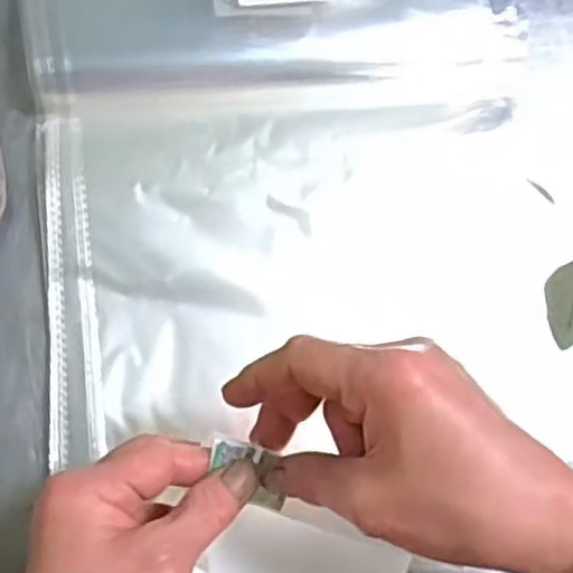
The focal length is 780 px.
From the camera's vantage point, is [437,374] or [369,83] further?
[369,83]

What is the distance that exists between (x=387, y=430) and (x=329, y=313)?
164 millimetres

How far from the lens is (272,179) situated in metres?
0.436

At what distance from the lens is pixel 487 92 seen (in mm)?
475

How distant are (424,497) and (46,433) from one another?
216 millimetres

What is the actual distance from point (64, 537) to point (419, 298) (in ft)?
0.804

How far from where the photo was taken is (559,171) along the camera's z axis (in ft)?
1.573

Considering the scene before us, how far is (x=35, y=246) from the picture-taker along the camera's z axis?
1.366 ft

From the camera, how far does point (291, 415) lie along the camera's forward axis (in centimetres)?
32.7

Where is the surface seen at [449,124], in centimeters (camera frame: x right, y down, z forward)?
(9.4, -9.2, 46.6)

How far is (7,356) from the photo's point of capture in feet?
1.314

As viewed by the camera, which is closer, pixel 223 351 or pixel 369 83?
pixel 223 351

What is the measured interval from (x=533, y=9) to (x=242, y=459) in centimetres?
34.1

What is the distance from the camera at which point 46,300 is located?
1.349 feet

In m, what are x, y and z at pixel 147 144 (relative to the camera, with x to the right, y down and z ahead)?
(-0.076, -0.076, 0.425)

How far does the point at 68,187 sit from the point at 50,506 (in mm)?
191

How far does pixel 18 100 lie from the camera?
43.4cm

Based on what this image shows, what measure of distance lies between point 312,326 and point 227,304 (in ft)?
0.157

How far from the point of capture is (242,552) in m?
0.345

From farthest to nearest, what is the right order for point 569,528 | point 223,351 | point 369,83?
point 369,83 → point 223,351 → point 569,528

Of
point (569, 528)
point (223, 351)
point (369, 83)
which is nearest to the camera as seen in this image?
point (569, 528)

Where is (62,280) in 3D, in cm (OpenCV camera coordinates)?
(-11.9, -0.3, 40.9)

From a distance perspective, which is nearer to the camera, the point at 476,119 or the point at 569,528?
the point at 569,528
